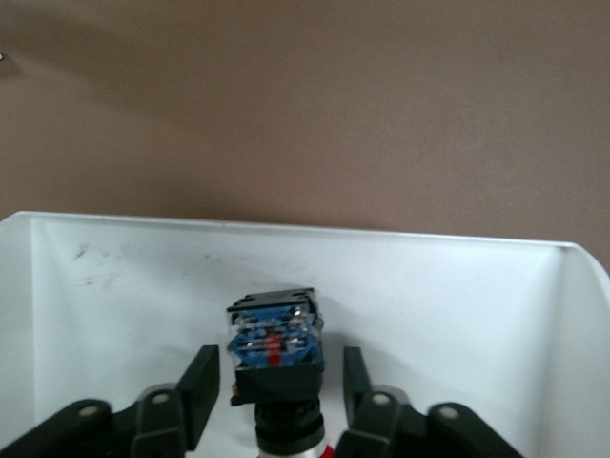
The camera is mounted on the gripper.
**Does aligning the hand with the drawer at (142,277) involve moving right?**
no

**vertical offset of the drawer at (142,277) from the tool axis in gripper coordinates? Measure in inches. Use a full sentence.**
In the gripper's own frame, the vertical correction needed to align with the drawer at (142,277) is 1.0in up.

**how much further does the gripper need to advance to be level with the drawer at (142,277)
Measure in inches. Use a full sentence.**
The remaining forward travel before the fingers are even with the drawer at (142,277) is 2.3in.

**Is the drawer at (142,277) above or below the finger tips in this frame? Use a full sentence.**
The drawer at (142,277) appears above the finger tips in the frame.

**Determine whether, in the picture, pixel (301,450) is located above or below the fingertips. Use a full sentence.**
In the picture, pixel (301,450) is below the fingertips.

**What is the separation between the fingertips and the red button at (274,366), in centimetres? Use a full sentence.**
The distance from the fingertips to the red button at (274,366) is 1.0cm.

